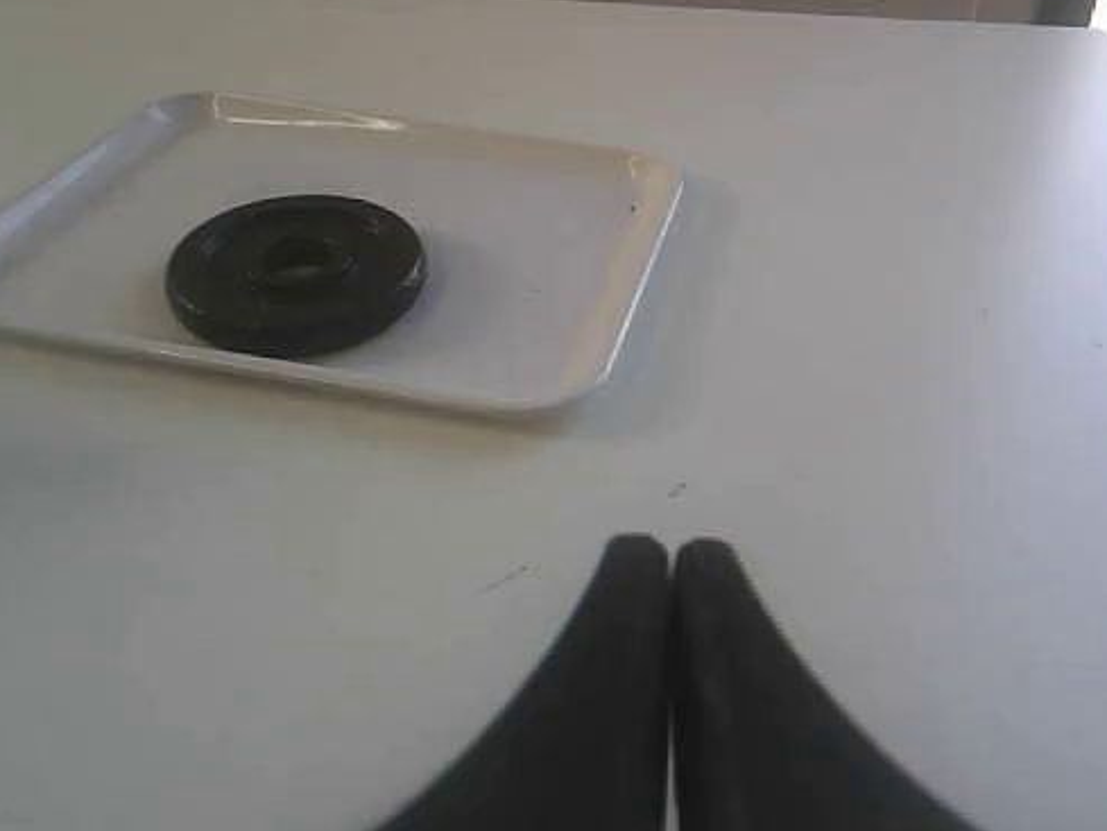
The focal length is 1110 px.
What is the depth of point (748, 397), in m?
0.380
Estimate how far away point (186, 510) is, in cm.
32.6
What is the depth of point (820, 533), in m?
0.331
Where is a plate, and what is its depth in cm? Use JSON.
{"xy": [295, 272], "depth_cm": 40.7}
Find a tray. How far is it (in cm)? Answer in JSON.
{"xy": [558, 272], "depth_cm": 43.6}
